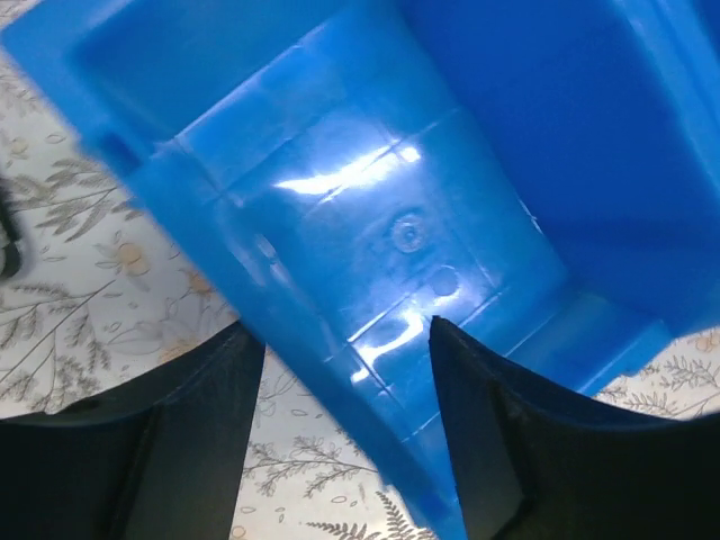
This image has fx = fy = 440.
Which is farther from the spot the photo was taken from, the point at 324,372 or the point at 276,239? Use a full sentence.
Of the point at 324,372 and the point at 276,239, the one sitting further away is the point at 276,239.
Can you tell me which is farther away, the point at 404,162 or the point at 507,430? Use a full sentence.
Of the point at 404,162 and the point at 507,430, the one sitting further away is the point at 404,162.
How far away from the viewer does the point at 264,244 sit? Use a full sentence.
The camera sees the point at 264,244 at a depth of 22.3 cm.
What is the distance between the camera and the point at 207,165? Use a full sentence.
Measured from the camera, the point at 207,165 is 21.4 cm away.
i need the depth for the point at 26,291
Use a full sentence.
The scene depth at the point at 26,291 is 21.1 cm.
